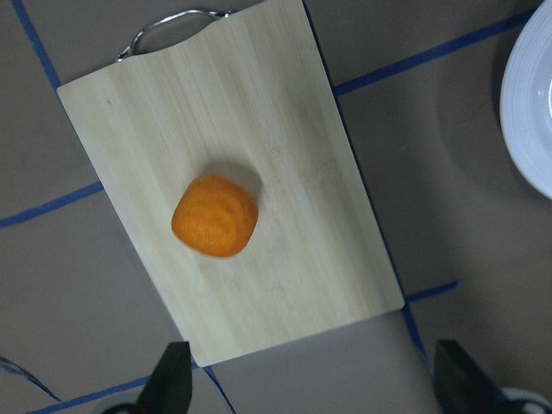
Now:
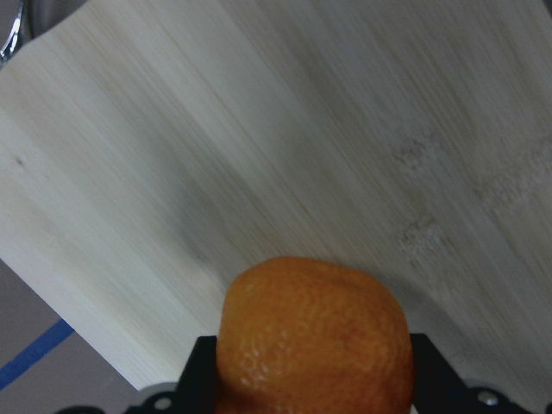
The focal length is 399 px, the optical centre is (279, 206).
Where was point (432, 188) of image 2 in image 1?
[282, 167]
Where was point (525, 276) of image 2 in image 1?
[313, 217]
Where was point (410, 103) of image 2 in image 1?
[280, 129]
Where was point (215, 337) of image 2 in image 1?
on the gripper
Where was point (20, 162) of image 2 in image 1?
[107, 103]
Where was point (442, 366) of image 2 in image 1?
on the gripper
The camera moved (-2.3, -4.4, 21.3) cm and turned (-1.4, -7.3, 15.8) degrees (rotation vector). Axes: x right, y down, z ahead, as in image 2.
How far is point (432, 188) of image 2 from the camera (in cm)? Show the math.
In image 1: (282, 167)
Lens distortion: small
Without the rotation = (282, 167) rotated by (1.4, 7.3, -15.8) degrees = (320, 151)
Disparity in x = 320 - 432 = -112 px
Pixels from centre = 320 - 279 = 41 px
Depth = (focal length * move right - pixels from centre * move ahead) / disparity = (399 * (-2.3) - 41 * 21.3) / (-112) = (-917.7 - 873.3) / (-112) = -1791 / (-112) = 16.0 cm
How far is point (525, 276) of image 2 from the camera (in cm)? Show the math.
In image 1: (313, 217)
Lens distortion: small
Without the rotation = (313, 217) rotated by (1.4, 7.3, -15.8) degrees = (365, 191)
Disparity in x = 365 - 525 = -160 px
Pixels from centre = 365 - 279 = 86 px
Depth = (focal length * move right - pixels from centre * move ahead) / disparity = (399 * (-2.3) - 86 * 21.3) / (-160) = (-917.7 - 1831.8) / (-160) = -2749.5 / (-160) = 17.2 cm
